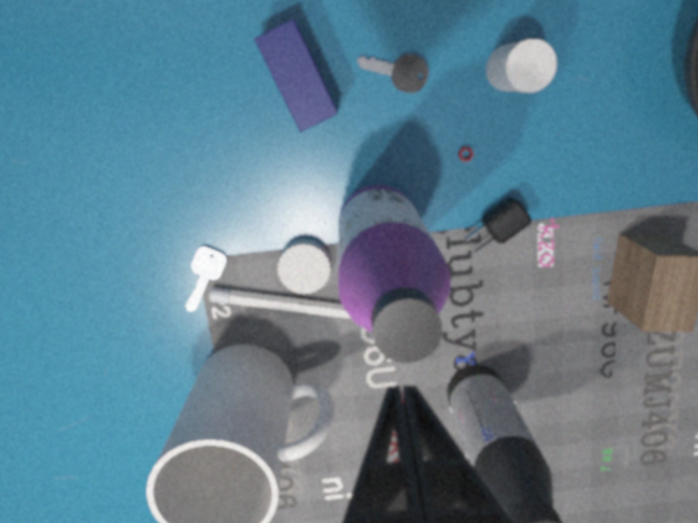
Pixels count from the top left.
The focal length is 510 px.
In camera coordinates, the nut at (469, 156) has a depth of 14 inches.
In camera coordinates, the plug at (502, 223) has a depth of 14 inches.
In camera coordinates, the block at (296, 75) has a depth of 12 inches.
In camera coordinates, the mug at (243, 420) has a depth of 13 inches.
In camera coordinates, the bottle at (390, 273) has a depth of 9 inches.
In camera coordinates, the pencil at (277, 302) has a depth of 15 inches.
